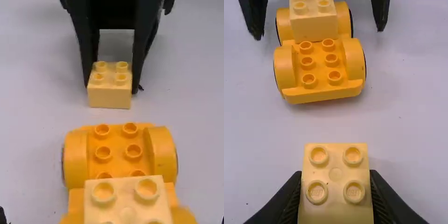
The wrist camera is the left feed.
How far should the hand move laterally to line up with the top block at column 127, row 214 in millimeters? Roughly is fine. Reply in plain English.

5 mm to the right to line up with the top block at column 127, row 214.

